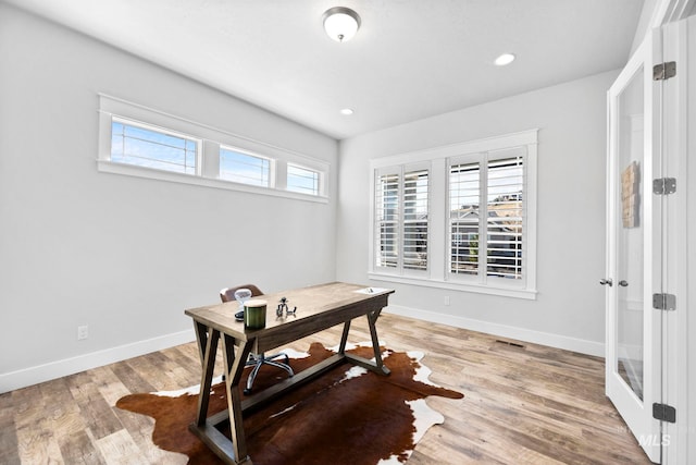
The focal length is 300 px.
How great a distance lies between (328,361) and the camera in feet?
9.10

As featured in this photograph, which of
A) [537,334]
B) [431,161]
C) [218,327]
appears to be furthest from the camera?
[431,161]

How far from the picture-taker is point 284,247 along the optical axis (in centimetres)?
442

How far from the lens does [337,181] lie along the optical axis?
5371 millimetres

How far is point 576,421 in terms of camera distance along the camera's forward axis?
1987 millimetres

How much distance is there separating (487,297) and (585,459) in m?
2.21

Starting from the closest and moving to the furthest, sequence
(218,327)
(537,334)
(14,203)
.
(218,327), (14,203), (537,334)

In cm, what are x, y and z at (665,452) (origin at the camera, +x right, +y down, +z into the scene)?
(166, 115, 157)

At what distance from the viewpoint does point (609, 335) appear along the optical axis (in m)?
2.25

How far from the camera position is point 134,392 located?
2.30 m

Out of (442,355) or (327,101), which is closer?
(442,355)

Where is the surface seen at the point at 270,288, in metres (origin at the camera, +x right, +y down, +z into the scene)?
(-1.09, 0.78, 4.21)

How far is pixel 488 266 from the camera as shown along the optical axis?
3.79m

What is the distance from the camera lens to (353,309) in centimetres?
229

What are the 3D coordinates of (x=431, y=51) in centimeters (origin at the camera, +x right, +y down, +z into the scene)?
(77, -167, 277)

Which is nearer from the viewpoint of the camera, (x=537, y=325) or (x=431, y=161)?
(x=537, y=325)

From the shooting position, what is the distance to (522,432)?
188 cm

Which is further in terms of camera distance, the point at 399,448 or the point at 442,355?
the point at 442,355

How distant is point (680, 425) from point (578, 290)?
1.93 metres

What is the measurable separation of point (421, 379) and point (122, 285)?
2913 mm

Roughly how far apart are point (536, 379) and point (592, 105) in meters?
2.85

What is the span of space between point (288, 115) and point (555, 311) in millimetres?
4209

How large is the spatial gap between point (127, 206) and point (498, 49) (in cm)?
379
